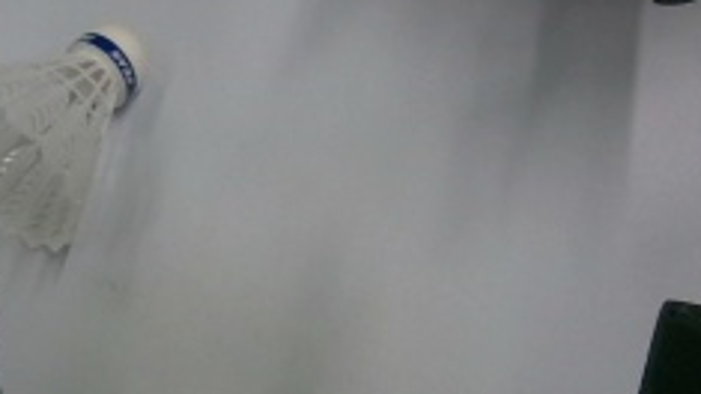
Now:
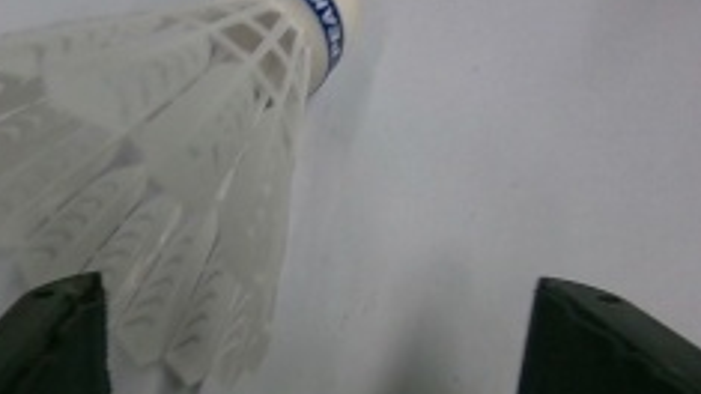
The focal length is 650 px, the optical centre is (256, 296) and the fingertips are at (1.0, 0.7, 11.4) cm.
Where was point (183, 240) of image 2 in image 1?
[55, 184]
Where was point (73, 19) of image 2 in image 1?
out of view
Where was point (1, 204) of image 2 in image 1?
out of view
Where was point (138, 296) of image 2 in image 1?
[32, 214]
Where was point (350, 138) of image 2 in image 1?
[151, 127]
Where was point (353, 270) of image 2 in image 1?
[150, 194]
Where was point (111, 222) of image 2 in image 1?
[16, 175]
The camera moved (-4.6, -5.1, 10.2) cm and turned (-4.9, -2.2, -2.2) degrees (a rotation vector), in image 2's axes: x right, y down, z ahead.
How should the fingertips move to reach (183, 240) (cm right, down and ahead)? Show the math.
Same point in image 1: (55, 184)
Lens distortion: small
Corrected for the turn = (55, 184) rotated by (4.9, 2.2, 2.2) degrees = (84, 120)
Disparity in y = 120 − 240 = -120 px
Pixels from centre = 120 − 296 = -176 px
Depth = (focal length × move down − pixels from centre × move ahead) / disparity = (650 × (-5.1) − (-176) × 10.2) / (-120) = (-3315 − (-1795.2)) / (-120) = -1519.8 / (-120) = 12.7 cm
Right of the camera = (x − centre x) × depth / focal length = (183 − 256) × 12.7 / 650 = -1.4 cm
Down from the camera = (y − centre y) × depth / focal length = (240 − 296) × 12.7 / 650 = -1.1 cm
Offset = (right, down, depth) − fingertips = (-1.4, -1.1, 12.7) − (1.0, 0.7, 11.4) = (-2.4, -1.8, 1.3) cm
Would the fingertips close on that exact spot? no
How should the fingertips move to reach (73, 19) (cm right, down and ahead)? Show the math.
Same point in image 1: out of view, so can't triangulate
Estimated depth ≈ 13.8 cm
Right of the camera = (x − centre x) × depth / focal length = (73 − 256) × 13.8 / 650 = -3.9 cm
Down from the camera = (y − centre y) × depth / focal length = (19 − 296) × 13.8 / 650 = -5.9 cm
Offset = (right, down, depth) − fingertips = (-3.9, -5.9, 13.8) − (1.0, 0.7, 11.4) = (-4.9, -6.6, 2.4) cm
Would the fingertips close on that exact spot? no
